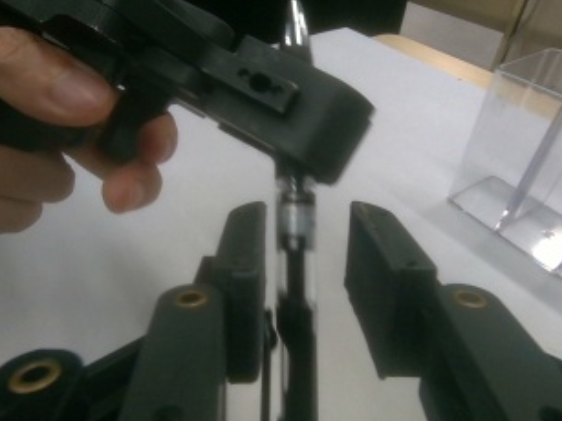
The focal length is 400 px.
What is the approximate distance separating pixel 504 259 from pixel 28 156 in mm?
266

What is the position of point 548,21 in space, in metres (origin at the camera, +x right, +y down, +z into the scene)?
(0.914, -0.649, 1.365)

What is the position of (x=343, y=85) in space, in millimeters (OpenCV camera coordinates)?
(16, -32, 101)

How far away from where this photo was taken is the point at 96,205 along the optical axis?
28.2cm

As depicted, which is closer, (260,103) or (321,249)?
(260,103)

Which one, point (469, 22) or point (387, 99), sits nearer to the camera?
point (387, 99)

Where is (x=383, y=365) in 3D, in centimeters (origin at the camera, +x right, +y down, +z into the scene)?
(2.0, 3.1, 7.9)

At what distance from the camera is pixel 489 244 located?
10.46 inches

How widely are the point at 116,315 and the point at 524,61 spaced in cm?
28.0

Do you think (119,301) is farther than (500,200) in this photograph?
No

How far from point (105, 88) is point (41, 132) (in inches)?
1.62

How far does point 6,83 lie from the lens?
108mm

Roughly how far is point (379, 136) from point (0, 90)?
30.3cm

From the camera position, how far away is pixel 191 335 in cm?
6.0

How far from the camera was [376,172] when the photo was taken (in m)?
0.321

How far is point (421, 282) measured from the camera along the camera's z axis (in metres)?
0.073

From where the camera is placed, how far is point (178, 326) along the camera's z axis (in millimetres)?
62

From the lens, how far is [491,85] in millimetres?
233

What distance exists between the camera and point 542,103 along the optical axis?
0.214 metres

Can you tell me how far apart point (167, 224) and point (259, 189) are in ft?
0.239

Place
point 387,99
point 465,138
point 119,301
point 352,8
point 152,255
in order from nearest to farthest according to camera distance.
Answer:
1. point 119,301
2. point 152,255
3. point 465,138
4. point 387,99
5. point 352,8

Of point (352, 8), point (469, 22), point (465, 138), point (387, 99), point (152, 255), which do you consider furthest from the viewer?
point (469, 22)

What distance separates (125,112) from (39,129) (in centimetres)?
2.9
